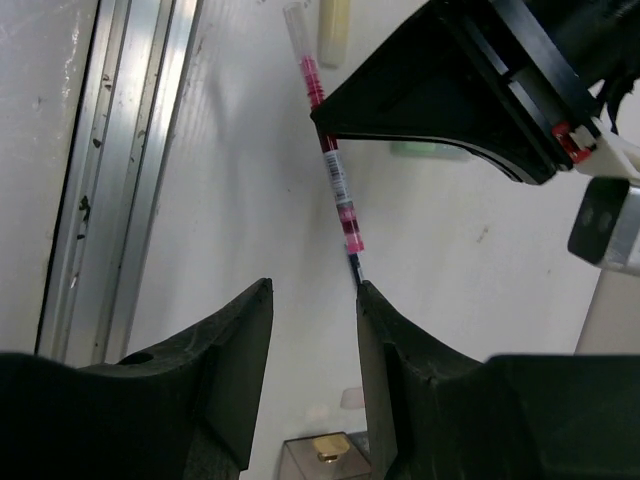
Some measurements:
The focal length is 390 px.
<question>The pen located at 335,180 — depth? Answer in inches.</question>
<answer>~8.6in.</answer>
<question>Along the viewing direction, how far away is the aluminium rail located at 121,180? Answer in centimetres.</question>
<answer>~30.9cm.</answer>
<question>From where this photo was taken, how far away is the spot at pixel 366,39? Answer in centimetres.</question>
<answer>~37.5cm.</answer>
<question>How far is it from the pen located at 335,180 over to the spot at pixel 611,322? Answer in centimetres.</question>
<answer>~63.9cm.</answer>
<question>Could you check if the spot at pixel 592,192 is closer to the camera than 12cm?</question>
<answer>Nope.</answer>
